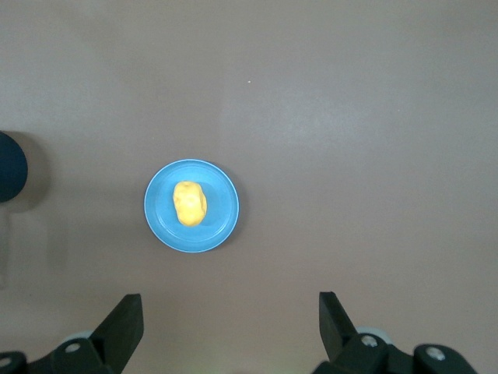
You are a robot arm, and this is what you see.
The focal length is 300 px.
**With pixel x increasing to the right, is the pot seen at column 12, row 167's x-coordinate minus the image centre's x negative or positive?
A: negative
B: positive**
A

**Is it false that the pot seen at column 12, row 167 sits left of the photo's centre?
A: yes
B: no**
B

